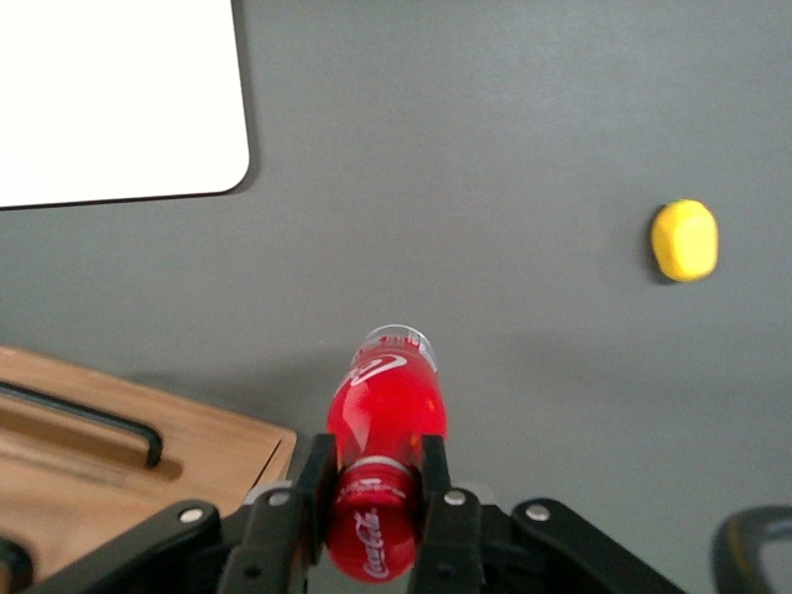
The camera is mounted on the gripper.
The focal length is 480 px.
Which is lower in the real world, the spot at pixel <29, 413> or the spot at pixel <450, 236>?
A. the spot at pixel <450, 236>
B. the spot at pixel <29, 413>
A

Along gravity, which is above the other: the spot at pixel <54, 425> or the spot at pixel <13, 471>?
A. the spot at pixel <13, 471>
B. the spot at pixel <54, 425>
A

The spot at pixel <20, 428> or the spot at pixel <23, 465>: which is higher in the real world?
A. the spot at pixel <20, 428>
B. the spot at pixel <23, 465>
B

